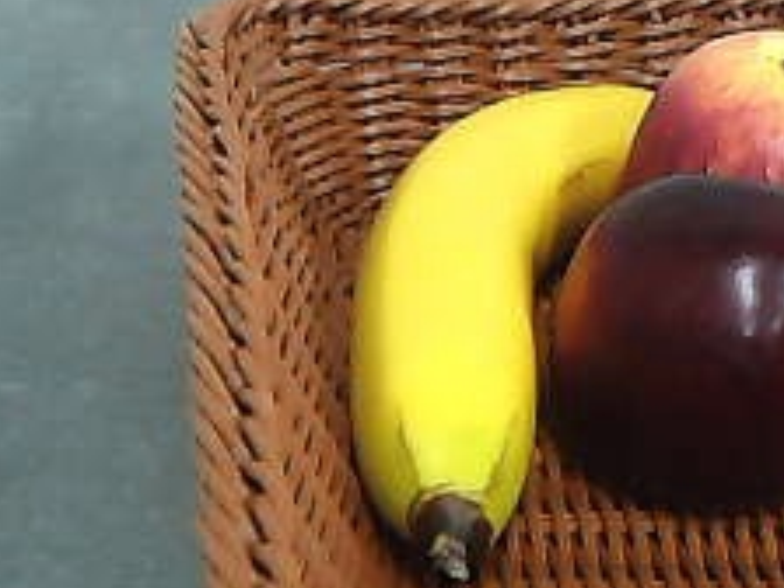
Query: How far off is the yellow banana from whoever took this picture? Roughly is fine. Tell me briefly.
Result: Looks like 33 cm.
